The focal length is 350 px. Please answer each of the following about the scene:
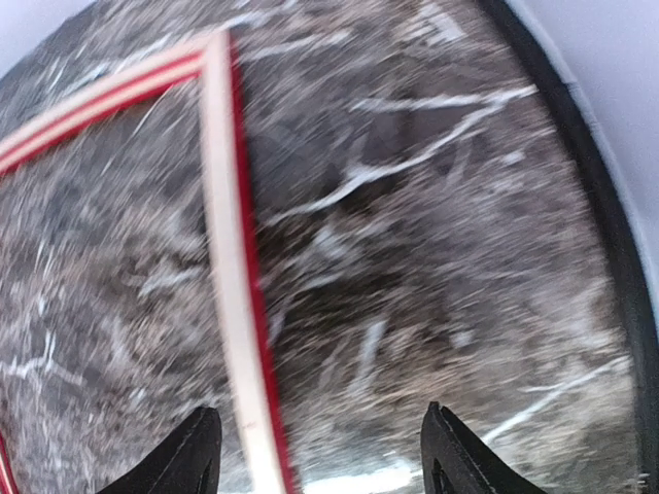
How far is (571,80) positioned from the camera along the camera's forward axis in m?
0.188

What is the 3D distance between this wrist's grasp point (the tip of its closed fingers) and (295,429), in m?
0.099

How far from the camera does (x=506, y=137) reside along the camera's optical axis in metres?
0.181

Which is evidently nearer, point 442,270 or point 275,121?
point 442,270

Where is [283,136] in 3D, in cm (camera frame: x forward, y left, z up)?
(20.4, 2.2, 6.7)

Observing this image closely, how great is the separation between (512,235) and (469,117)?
7.3 centimetres

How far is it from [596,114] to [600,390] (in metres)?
0.180

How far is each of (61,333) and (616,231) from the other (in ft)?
1.279

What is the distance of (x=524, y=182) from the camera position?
0.577ft

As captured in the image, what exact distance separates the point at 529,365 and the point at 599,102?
0.186 meters

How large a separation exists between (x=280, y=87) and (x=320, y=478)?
0.237 m

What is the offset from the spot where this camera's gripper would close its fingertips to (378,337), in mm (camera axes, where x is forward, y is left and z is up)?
(85, -30, 5)

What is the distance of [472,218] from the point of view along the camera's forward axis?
0.179m

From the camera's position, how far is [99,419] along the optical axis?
0.199m

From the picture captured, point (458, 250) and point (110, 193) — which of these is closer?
point (458, 250)

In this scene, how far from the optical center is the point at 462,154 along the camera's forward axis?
18.4cm

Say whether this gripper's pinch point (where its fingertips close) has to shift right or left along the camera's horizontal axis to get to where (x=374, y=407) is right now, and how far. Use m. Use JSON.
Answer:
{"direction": "right", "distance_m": 0.028}

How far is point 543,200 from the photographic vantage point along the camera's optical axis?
173mm

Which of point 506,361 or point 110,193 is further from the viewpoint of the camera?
point 110,193

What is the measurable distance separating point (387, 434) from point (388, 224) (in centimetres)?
11.4

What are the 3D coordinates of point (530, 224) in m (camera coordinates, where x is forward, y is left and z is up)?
(0.172, -0.117, 0.013)

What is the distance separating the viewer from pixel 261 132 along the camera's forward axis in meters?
0.207

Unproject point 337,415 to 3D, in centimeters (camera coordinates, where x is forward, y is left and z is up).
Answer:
(17.6, -0.9, -9.0)

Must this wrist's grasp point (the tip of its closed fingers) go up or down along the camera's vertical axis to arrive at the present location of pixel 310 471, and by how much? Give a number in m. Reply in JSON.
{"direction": "down", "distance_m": 0.075}

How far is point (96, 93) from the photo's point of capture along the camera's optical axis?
232 millimetres
